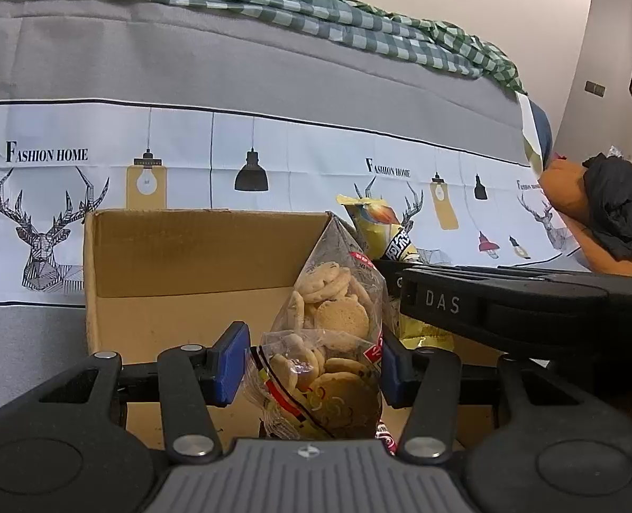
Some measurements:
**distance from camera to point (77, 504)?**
4.2 cm

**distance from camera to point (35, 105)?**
40.4 cm

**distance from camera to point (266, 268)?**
46.1 cm

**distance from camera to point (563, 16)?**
128.7 cm

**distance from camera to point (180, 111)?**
52.7 cm

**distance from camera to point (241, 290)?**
46.1 cm

